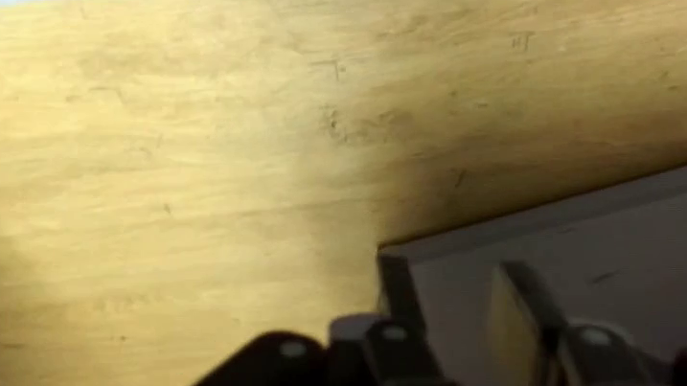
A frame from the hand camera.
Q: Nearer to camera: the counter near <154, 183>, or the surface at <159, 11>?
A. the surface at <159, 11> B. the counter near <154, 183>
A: A.
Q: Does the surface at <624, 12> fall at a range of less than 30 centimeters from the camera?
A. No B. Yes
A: A.
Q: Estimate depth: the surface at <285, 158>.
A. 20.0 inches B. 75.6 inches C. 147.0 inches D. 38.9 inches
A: A.
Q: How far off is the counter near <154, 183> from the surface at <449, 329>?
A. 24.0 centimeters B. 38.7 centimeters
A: A.
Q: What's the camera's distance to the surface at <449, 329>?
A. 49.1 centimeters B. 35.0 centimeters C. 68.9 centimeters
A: A.
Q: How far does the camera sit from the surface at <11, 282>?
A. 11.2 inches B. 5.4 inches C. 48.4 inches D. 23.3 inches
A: D.
